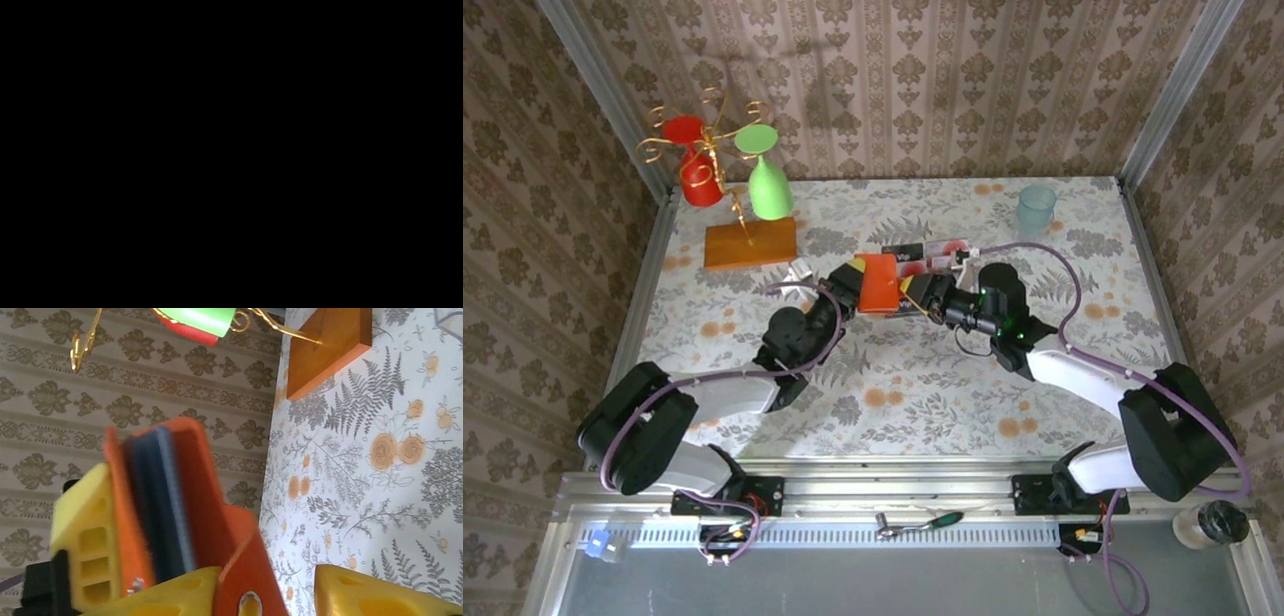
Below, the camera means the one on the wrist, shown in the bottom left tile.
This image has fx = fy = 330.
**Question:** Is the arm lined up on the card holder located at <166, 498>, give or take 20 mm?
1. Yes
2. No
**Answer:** 2

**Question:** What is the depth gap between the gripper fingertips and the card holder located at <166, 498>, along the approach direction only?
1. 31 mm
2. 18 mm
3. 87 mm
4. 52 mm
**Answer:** 1

